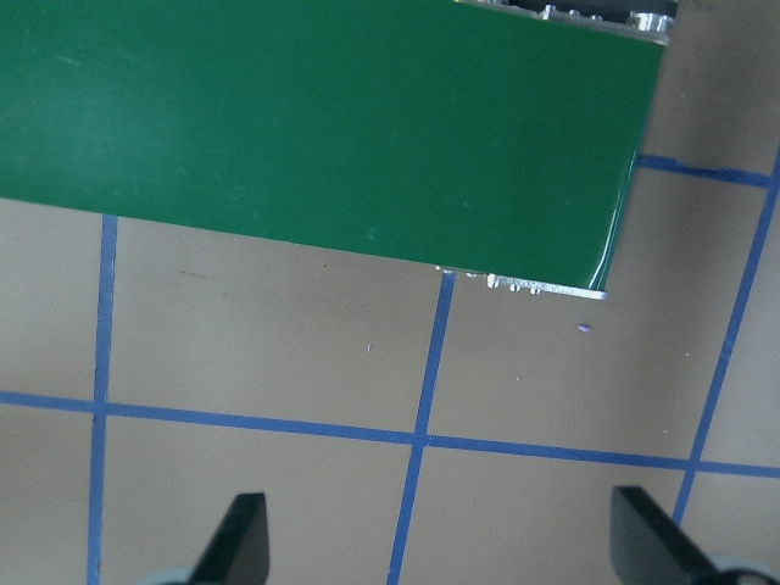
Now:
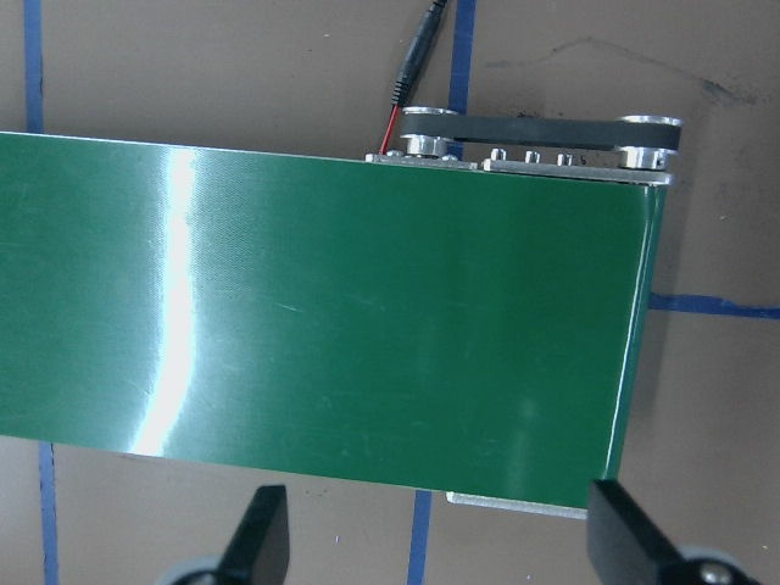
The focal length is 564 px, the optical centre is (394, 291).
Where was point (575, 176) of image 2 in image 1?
[605, 29]
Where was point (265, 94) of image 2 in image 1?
out of view
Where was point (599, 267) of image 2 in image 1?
[614, 102]
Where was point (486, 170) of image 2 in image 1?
[544, 18]
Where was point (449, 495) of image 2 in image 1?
[490, 277]
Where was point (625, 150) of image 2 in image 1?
[639, 16]
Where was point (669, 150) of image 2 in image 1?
[670, 18]
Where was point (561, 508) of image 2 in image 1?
[571, 288]
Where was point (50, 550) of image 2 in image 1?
[102, 361]
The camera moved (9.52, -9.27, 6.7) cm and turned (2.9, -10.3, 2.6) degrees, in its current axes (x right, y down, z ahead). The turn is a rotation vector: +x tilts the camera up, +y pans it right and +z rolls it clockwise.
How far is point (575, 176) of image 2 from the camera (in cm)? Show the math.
In image 1: (605, 29)
Lens distortion: small
With the camera's turn undone = (605, 29) rotated by (-2.9, 10.3, -2.6) degrees = (711, 30)
Shift in y = 30 - 176 = -146 px
Pixels from centre = 30 - 291 = -261 px
Depth = (focal length × move down - pixels from centre × move ahead) / shift = (564 × (-9.27) - (-261) × 6.7) / (-146) = (-5228.28 - (-1748.7)) / (-146) = -3479.58 / (-146) = 23.8 cm
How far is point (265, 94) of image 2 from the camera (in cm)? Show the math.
In image 1: out of view, so can't triangulate
Estimated depth ≈ 31.3 cm
